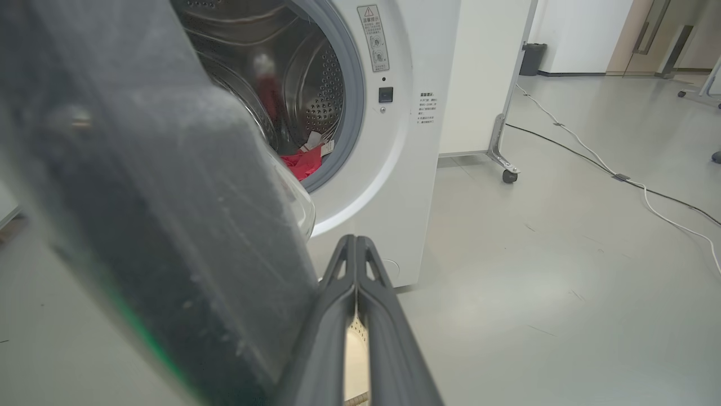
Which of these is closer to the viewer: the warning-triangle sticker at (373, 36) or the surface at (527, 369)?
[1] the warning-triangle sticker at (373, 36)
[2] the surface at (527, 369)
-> 1
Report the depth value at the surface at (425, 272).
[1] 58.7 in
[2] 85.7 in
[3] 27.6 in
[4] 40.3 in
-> 3
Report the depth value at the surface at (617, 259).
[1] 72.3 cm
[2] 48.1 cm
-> 1
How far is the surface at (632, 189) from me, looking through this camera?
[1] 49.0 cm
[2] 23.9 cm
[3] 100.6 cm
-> 3
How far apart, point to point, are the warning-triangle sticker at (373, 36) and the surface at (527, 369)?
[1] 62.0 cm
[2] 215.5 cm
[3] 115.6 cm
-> 1
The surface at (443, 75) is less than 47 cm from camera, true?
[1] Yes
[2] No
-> 1
